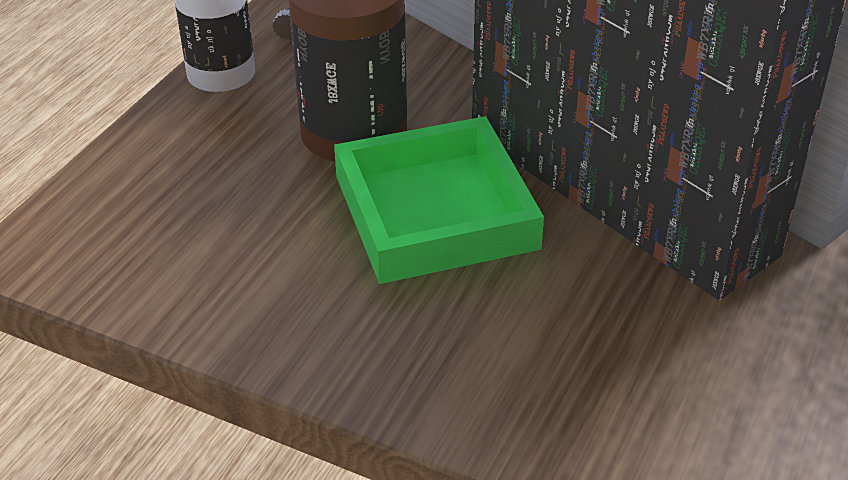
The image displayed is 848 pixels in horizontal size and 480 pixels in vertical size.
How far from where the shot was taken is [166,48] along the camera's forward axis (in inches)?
97.18

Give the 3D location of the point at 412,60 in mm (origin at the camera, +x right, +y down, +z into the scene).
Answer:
(-7, -114, 783)

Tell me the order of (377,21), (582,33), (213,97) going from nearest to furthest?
1. (582,33)
2. (377,21)
3. (213,97)

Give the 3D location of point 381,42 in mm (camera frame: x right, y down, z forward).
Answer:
(-23, -105, 659)

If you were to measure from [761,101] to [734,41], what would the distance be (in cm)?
2.9

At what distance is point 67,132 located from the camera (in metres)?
2.26

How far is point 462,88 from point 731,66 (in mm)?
245

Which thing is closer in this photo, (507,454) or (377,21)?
(507,454)

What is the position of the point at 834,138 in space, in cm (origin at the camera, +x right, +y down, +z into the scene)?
(20.2, -5.0, 60.9)

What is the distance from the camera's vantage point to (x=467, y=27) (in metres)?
0.78

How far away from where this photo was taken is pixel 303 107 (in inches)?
27.42

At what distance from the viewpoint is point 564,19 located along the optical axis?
61.5 cm

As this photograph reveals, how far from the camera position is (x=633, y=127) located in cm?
61.1

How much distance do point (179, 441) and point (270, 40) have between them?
104.1 cm

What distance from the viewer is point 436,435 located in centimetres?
55.8

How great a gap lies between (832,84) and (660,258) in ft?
0.40

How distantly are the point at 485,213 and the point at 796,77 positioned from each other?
18.7 cm

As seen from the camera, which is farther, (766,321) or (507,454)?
(766,321)

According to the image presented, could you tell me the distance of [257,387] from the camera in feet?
1.90

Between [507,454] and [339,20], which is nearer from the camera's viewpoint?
[507,454]

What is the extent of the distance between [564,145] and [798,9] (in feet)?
0.56

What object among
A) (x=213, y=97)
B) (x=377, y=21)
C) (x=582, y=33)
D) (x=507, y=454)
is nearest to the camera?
(x=507, y=454)

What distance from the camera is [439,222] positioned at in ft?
2.17
